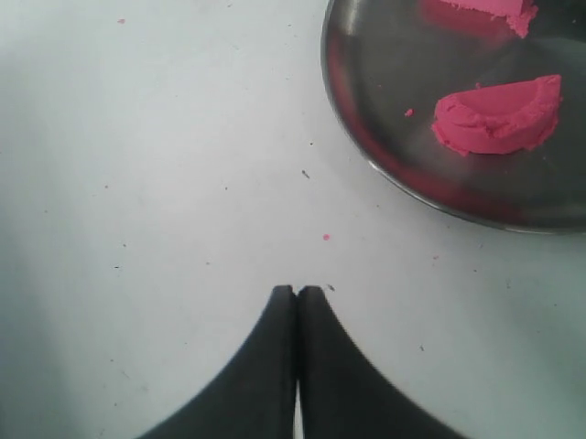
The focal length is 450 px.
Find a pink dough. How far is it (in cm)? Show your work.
Position in the image: (509, 118)
Opposite edges: (493, 86), (505, 153)
Size in pixels = sqrt((505 - 493)**2 + (153 - 86)**2) = 68 px
Physical size ~ 3.9 cm
Distance from the camera = focal length * physical size / size in pixels = 450 * 3.9 / 68 = 25.8 cm
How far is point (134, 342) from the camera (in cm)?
28.8
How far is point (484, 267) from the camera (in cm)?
25.2
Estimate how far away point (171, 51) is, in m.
0.358
